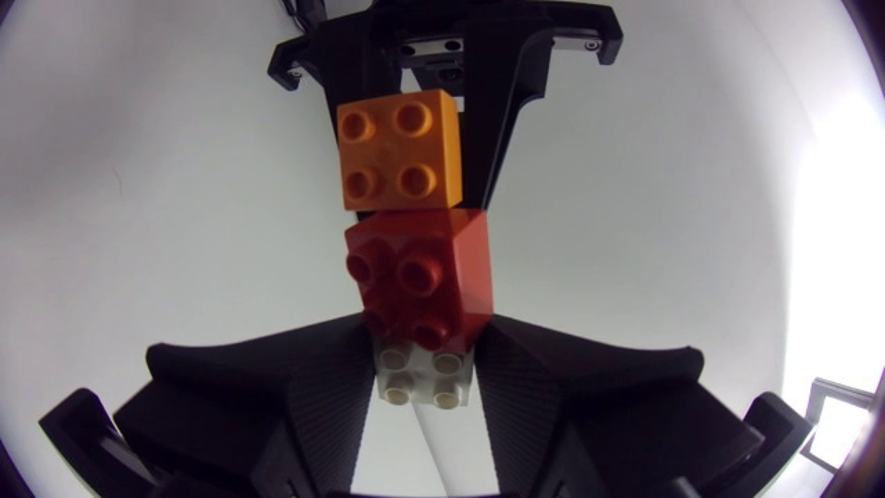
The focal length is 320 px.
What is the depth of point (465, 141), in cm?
9.6
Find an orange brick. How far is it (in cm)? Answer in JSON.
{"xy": [397, 129], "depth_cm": 7.8}
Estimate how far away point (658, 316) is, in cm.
57.9
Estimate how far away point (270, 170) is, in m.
0.396
